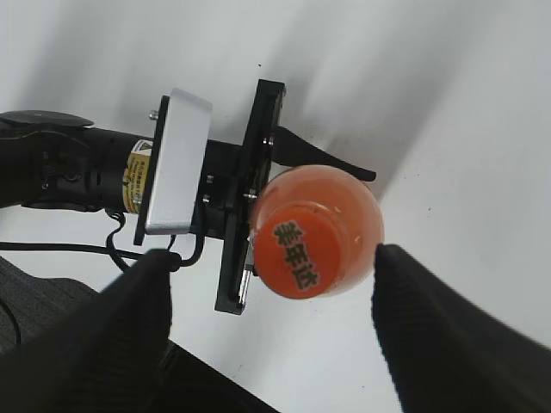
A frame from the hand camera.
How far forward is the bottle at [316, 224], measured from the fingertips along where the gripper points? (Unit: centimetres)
1.4 centimetres.
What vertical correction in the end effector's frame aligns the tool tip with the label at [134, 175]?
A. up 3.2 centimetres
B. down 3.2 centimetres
B.
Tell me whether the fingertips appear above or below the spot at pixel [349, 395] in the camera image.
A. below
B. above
B.
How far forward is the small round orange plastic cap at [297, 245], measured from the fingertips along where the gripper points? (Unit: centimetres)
1.2 centimetres.
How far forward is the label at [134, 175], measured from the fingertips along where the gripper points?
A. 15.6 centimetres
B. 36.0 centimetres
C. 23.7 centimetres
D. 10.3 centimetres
A.
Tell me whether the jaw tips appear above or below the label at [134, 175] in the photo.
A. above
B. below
B.
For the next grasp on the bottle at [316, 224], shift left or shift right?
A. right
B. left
A.
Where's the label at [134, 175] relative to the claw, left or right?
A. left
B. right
A.
